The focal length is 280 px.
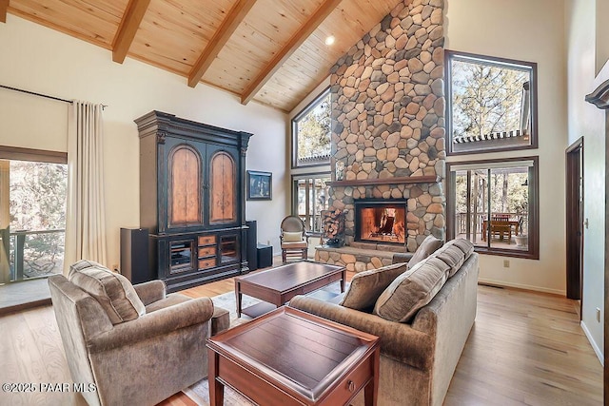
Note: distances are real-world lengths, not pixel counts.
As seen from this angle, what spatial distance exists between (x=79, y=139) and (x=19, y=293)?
2.22 meters

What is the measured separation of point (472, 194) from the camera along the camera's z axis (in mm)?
4883

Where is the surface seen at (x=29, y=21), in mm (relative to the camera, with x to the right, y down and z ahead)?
(-3474, -2300, 3547)

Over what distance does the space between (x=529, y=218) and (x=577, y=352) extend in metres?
2.29

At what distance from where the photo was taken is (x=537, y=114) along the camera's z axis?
13.6 ft

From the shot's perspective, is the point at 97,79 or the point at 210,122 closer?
the point at 97,79

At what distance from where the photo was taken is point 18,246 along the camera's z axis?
388cm

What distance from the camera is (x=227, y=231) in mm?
5074

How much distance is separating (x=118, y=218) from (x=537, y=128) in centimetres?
644

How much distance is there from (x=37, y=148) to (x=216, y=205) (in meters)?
2.43

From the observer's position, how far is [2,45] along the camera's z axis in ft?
11.1

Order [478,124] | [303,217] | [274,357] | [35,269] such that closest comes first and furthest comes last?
[274,357] < [35,269] < [478,124] < [303,217]

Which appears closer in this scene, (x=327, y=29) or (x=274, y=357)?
(x=274, y=357)

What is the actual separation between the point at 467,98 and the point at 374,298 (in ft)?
14.8

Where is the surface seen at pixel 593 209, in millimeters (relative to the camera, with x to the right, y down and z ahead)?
(2822, 65, 2738)

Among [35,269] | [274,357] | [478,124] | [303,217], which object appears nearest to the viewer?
[274,357]

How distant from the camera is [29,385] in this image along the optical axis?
6.87 ft

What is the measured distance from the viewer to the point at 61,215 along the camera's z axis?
4047 millimetres

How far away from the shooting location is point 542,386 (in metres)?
2.08

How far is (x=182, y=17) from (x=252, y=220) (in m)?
3.86

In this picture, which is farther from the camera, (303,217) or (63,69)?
(303,217)

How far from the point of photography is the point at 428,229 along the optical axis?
4793 mm

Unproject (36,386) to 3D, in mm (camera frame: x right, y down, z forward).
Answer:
(-1996, 1368, 2088)
